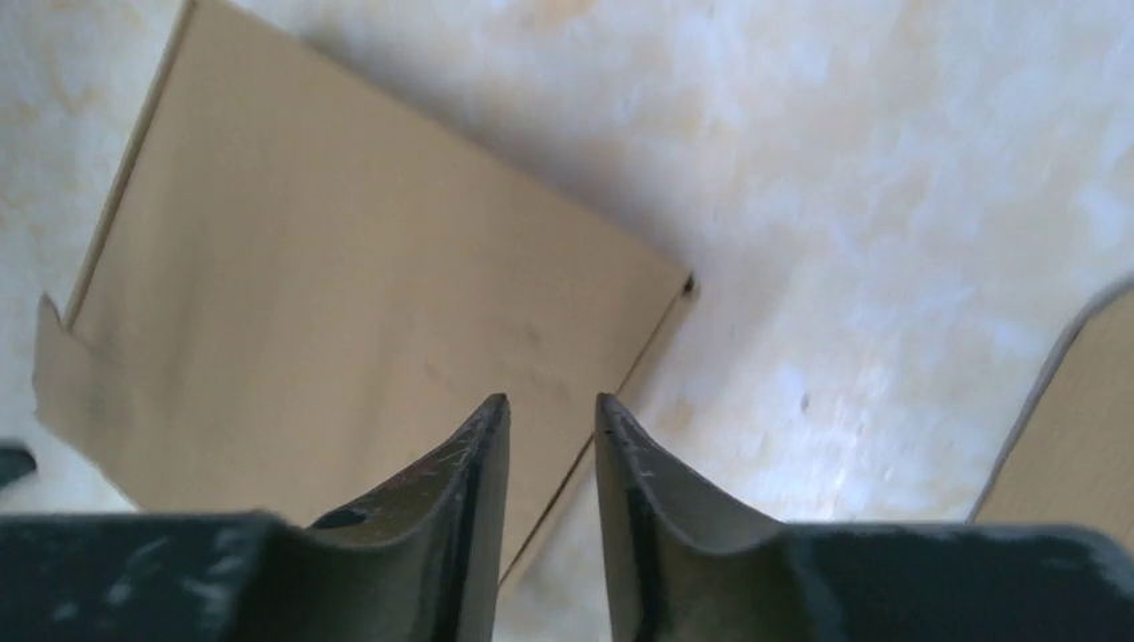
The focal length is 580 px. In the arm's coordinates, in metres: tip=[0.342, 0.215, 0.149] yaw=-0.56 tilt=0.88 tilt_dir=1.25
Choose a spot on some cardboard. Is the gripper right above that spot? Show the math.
Cardboard: pixel (344, 280)
Where the gripper would land: (606, 376)
Error right in the image ≈ -0.114 m
Error up in the image ≈ 0.036 m
Image right, in the arm's axes = (cos(yaw), sin(yaw)) = (cos(-0.56), sin(-0.56)) = (0.847, -0.531)
Image up, in the arm's axes = (-sin(yaw), cos(yaw)) = (0.531, 0.847)
Move = error right × image right + error up × image up = -0.114 × (0.847, -0.531) + 0.036 × (0.531, 0.847) = (-0.077, 0.091) m
New position = tip + move = (0.342, 0.215) + (-0.077, 0.091) = (0.265, 0.306) m
Distance to move = √((-0.077)² + 0.091²) = 0.119 m
Lined up (within 0.02 m)? 0.119 ≥ 0.02, so no
